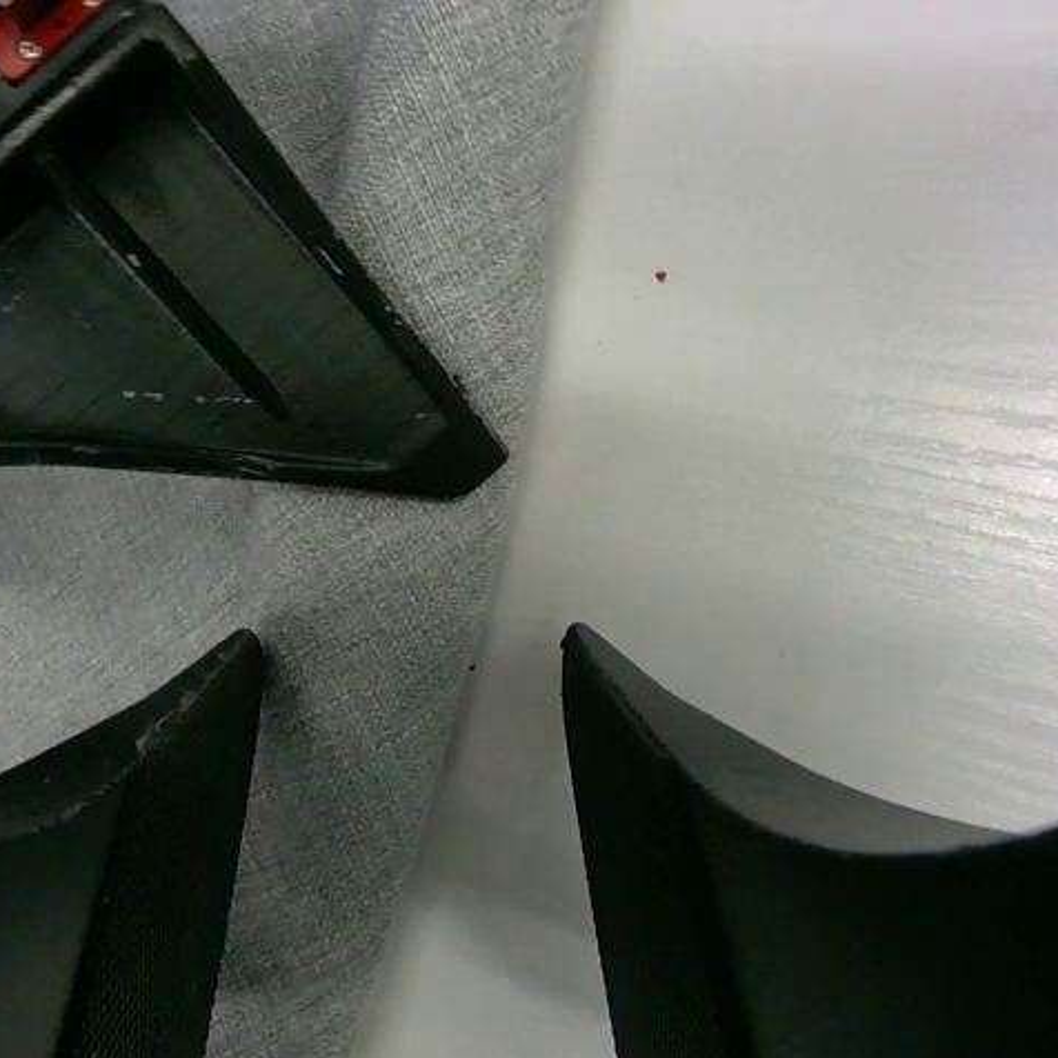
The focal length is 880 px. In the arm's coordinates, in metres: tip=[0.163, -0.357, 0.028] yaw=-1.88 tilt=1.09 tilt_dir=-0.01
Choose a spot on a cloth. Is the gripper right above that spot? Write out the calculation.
Cloth: pixel (338, 559)
Where the gripper would land: (433, 646)
Gap right in the image ≈ -0.015 m
Gap up in the image ≈ 0.016 m
Image right, in the arm's axes = (cos(yaw), sin(yaw)) = (cos(-1.88), sin(-1.88)) = (-0.304, -0.953)
Image up, in the arm's axes = (-sin(yaw), cos(yaw)) = (0.953, -0.304)
Move = gap right × image right + gap up × image up = -0.015 × (-0.304, -0.953) + 0.016 × (0.953, -0.304) = (0.020, 0.009) m
New position = tip + move = (0.163, -0.357) + (0.020, 0.009) = (0.183, -0.348) m
Length of the move = √(0.020² + 0.009²) = 0.022 m
Lined up (within 0.02 m)? 0.022 ≥ 0.02, so no
